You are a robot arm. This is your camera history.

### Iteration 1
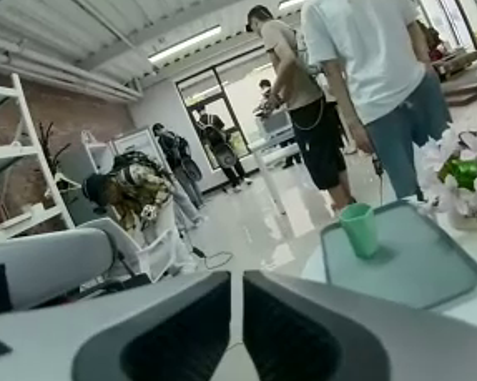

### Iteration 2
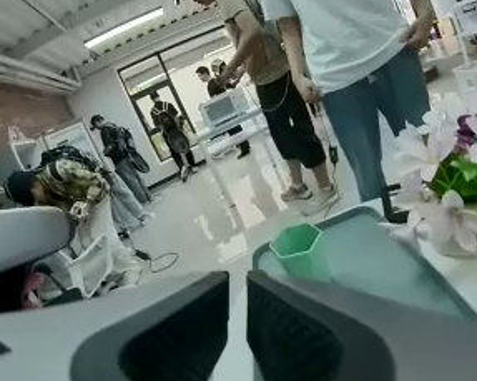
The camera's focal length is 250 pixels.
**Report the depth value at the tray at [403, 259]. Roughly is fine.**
Around 32 centimeters

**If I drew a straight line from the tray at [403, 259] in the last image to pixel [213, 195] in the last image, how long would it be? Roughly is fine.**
Around 279 centimeters

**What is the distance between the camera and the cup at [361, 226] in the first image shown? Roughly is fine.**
Around 45 centimeters

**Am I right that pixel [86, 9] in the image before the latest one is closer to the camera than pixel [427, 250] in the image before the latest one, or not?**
No

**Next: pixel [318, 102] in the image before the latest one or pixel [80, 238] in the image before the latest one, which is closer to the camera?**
Pixel [80, 238] in the image before the latest one

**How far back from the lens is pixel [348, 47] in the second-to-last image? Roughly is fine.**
Around 81 centimeters

